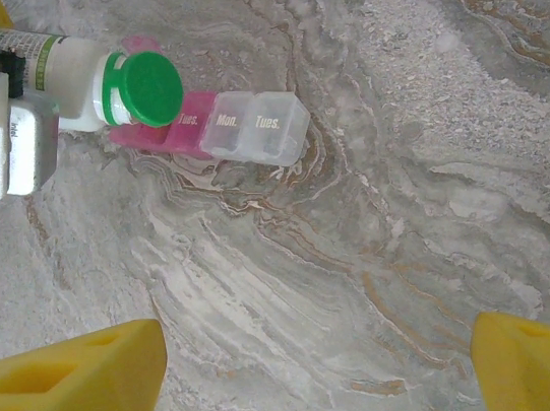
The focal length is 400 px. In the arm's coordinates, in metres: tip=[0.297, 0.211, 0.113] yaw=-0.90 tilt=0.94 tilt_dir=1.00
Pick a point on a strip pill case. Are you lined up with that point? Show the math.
Strip pill case: pixel (226, 130)
Going straight down, the gripper lands at: (407, 347)
Offset right in the picture ≈ -0.084 m
Offset up in the picture ≈ 0.119 m
Picture right, in the arm's axes = (cos(yaw), sin(yaw)) = (cos(-0.90), sin(-0.90)) = (0.622, -0.783)
Picture up, in the arm's axes = (-sin(yaw), cos(yaw)) = (0.783, 0.622)
Move = offset right × picture right + offset up × picture up = -0.084 × (0.622, -0.783) + 0.119 × (0.783, 0.622) = (0.041, 0.140) m
Goal = tip + move = (0.297, 0.211) + (0.041, 0.140) = (0.338, 0.351) m
Distance to move = √(0.041² + 0.140²) = 0.146 m
Lined up (within 0.02 m)? 0.146 ≥ 0.02, so no
